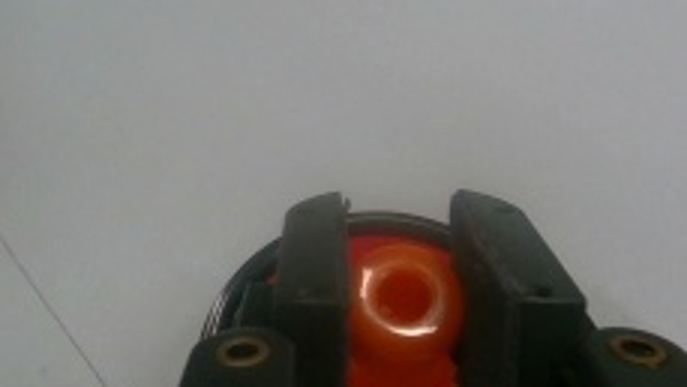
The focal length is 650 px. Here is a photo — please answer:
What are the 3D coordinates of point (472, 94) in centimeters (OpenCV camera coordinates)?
(3.6, -2.8, 18.5)

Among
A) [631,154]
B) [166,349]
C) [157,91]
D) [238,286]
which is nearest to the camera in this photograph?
[238,286]

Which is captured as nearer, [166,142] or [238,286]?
[238,286]

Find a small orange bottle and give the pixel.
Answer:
(400, 316)

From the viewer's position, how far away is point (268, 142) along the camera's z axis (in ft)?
0.578

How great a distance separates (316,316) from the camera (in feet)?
0.243

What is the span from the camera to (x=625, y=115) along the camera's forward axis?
179 millimetres

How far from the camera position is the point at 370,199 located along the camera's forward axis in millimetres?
162

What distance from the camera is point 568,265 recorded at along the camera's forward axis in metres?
0.148

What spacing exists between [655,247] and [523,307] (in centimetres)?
9.4

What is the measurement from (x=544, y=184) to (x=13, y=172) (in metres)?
0.138

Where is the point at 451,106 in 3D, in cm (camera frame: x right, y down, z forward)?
(3.0, -2.4, 18.3)

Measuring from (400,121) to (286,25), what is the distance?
0.182ft

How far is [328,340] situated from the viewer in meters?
0.074

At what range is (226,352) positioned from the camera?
0.070 m

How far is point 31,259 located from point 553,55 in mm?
154

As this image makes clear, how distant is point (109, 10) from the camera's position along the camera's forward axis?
8.52 inches

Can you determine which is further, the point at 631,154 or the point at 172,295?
the point at 631,154
